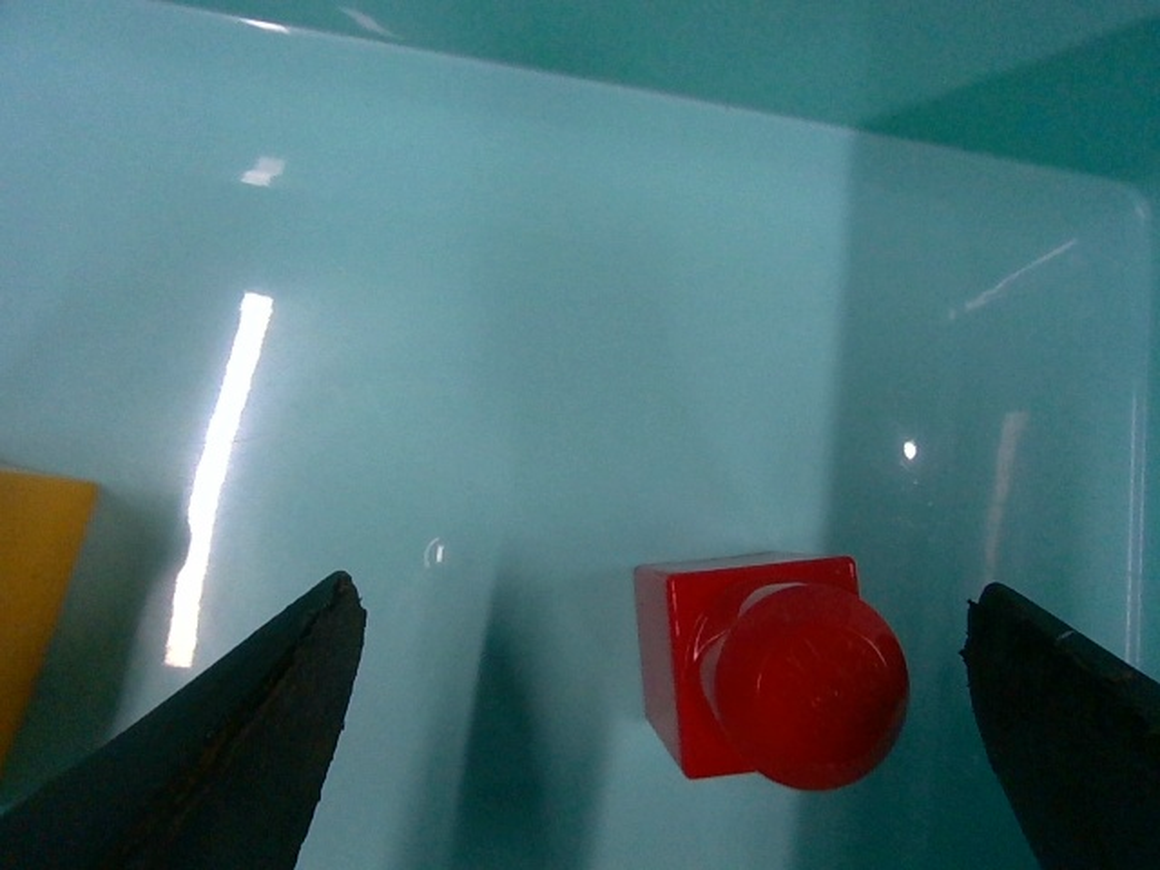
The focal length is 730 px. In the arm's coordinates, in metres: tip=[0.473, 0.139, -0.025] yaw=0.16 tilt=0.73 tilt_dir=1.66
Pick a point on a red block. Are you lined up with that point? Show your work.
Red block: pixel (769, 662)
Going straight down, the gripper lands at: (634, 615)
Offset right in the picture ≈ 0.013 m
Offset up in the picture ≈ -0.005 m
Picture right, in the arm's axes = (cos(yaw), sin(yaw)) = (cos(0.16), sin(0.16)) = (0.987, 0.159)
Picture up, in the arm's axes = (-sin(yaw), cos(yaw)) = (-0.159, 0.987)
Move = offset right · picture right + offset up · picture up = 0.013 · (0.987, 0.159) + (-0.005) · (-0.159, 0.987) = (0.014, -0.003) m
New position = tip + move = (0.473, 0.139) + (0.014, -0.003) = (0.487, 0.136) m
Distance to move = √(0.014² + (-0.003)²) = 0.014 m
Lined up (within 0.02 m)? 0.014 < 0.02, so yes
